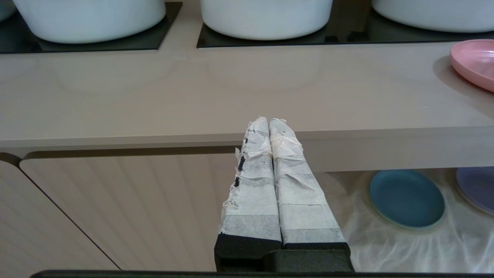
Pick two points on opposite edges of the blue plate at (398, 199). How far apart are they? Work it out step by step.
Physical span ~ 19.4 cm
Edges: (371, 199), (443, 199)
Apparent span = 443 - 371 = 72 px
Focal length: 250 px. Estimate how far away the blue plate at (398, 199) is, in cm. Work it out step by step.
Depth = focal length * physical span / apparent span = 250 * 19.4 / 72 = 67.4 cm
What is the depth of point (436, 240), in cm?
66.5
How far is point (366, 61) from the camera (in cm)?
48.2
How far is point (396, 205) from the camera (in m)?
0.720
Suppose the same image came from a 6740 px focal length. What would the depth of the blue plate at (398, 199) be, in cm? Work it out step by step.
Depth = focal length * physical span / apparent span = 6740 * 19.4 / 72 = 1816.1 cm
